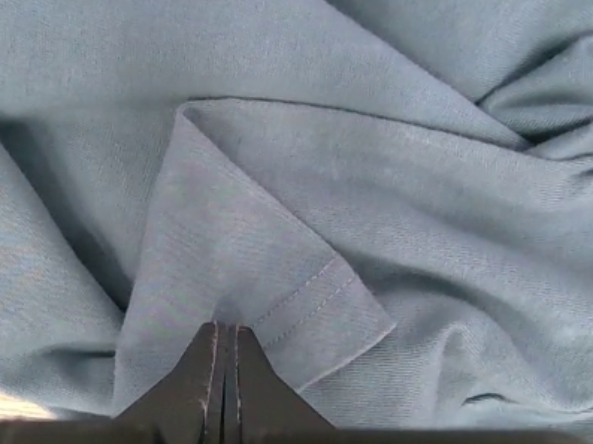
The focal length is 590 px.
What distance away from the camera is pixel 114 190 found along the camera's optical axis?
0.147m

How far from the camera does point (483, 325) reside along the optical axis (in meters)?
0.145

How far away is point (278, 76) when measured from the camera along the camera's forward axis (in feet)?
0.442

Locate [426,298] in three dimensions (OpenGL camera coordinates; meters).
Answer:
(0.031, -0.019, -0.145)

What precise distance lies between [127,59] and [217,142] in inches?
1.08

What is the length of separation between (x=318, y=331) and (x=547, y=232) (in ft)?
0.211

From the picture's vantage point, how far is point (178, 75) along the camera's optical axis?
13.3 cm

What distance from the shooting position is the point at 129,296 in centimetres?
15.8

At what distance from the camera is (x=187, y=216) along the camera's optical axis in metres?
0.139

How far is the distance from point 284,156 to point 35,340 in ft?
0.263

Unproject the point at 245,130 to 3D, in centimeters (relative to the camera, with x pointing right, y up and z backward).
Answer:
(-1.2, 2.1, -13.9)

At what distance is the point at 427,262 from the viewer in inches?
5.68

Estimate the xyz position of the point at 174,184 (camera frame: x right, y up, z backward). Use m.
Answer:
(-0.029, 0.009, -0.139)

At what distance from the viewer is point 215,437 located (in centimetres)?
7.8

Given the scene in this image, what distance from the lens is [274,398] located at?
0.093m

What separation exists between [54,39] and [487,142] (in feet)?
0.335

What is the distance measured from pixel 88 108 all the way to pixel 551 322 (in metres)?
0.123

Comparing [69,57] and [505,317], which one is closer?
[69,57]

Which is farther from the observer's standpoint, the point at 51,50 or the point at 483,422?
the point at 483,422

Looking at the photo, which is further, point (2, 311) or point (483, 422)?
point (483, 422)
